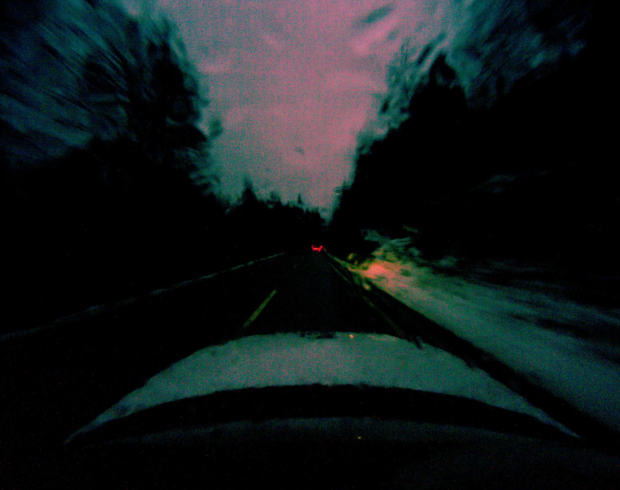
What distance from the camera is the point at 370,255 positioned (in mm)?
13858

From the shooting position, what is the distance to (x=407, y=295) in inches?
272

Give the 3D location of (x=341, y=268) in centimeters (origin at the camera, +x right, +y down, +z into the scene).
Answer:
(192, 172, 1657)

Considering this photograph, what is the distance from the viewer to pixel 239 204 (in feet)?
158

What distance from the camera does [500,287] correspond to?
531cm

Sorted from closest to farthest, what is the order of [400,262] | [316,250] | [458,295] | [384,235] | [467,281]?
[458,295], [467,281], [400,262], [384,235], [316,250]

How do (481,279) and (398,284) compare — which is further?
(398,284)

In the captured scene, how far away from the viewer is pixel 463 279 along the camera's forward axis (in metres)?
6.72

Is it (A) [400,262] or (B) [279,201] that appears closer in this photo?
(A) [400,262]

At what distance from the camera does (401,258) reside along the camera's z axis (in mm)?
12253

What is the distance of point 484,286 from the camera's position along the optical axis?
572 cm

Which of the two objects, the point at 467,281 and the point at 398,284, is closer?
the point at 467,281

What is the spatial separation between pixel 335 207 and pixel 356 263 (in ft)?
143

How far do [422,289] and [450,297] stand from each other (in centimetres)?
139

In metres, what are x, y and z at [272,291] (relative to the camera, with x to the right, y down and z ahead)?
(-1.42, 1.60, 7.92)

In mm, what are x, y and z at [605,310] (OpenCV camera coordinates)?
(4293, 969, 3420)

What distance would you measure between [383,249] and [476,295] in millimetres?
8300

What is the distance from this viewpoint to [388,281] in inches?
348

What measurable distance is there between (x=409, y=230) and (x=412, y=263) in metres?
6.66

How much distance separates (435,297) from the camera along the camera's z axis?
651 cm

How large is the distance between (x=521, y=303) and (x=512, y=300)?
0.23m

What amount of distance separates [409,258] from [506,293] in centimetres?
654

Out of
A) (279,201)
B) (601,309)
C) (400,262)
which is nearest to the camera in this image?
(601,309)
